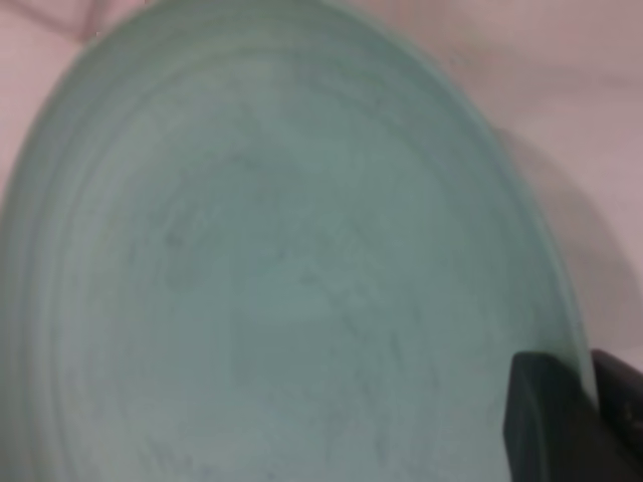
The vector from the surface at (548, 436) to the surface at (512, 414) has a length of 0.01 metres.
Seen from the camera, the surface at (450, 62) lies at a depth of 0.25 metres.
The distance separating the surface at (636, 439) and the surface at (459, 72) is roughly 0.17 metres.
The surface at (636, 439) has a depth from the camera of 0.10 metres.
The surface at (548, 436) lies at roughly 0.09 metres from the camera.
In camera coordinates, the surface at (15, 123) has a depth of 0.38 metres.
